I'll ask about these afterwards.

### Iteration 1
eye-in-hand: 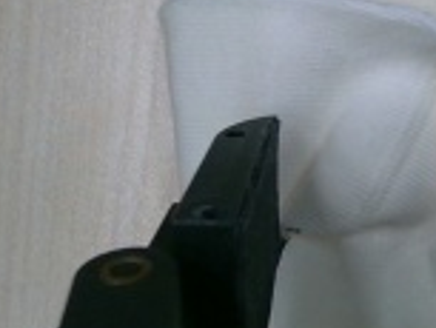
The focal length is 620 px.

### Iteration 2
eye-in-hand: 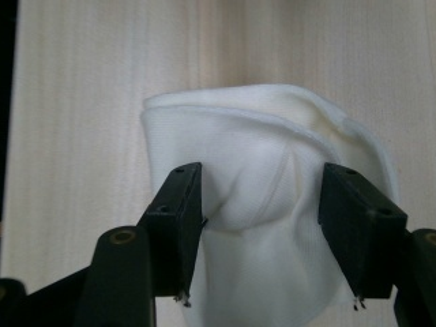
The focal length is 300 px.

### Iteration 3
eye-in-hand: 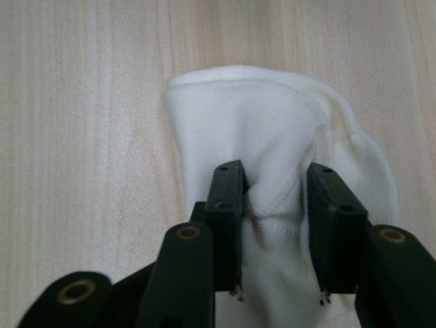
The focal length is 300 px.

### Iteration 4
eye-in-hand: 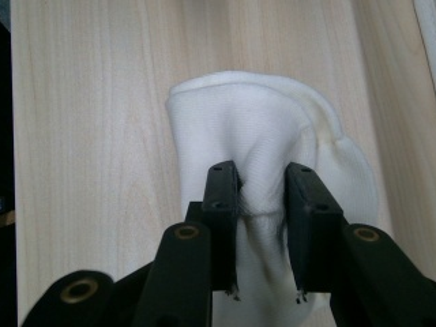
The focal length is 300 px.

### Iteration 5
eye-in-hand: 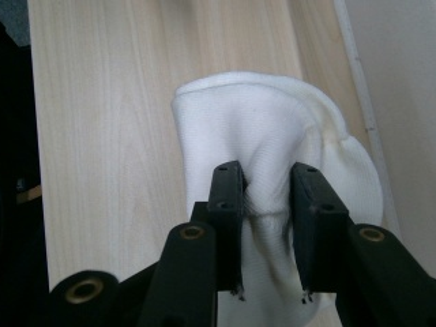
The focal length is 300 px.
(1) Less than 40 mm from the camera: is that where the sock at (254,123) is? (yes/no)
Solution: No.
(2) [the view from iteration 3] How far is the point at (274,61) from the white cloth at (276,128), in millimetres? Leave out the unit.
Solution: 43
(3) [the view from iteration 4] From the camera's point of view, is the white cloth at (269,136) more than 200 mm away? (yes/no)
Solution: No.
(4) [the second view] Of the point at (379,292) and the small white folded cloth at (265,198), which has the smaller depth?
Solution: point at (379,292)
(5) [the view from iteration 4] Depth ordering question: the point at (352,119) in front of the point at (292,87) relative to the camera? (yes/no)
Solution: No.
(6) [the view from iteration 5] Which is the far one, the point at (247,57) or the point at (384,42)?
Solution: point at (247,57)
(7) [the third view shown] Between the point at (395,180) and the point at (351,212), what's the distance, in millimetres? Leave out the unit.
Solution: 51
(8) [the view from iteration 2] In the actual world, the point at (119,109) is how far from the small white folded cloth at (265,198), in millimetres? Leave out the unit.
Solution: 78
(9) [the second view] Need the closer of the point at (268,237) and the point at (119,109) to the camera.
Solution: point at (268,237)
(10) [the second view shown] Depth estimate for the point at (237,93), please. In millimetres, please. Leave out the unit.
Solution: 106
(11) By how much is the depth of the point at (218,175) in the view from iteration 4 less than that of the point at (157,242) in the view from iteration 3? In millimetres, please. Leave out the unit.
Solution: 25
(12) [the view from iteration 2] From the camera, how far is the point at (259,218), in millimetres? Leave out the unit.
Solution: 102
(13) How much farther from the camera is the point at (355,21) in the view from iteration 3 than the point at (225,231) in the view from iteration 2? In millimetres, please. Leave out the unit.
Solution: 20
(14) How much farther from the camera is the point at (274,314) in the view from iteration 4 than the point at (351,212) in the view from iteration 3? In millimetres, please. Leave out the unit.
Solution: 23
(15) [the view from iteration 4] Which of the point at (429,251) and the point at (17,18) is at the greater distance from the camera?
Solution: point at (17,18)
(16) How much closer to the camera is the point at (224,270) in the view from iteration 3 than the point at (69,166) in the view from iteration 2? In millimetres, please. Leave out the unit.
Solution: 57
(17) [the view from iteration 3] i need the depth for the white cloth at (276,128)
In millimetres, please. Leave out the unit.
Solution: 95
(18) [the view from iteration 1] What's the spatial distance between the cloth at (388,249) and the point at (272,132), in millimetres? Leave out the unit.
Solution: 29
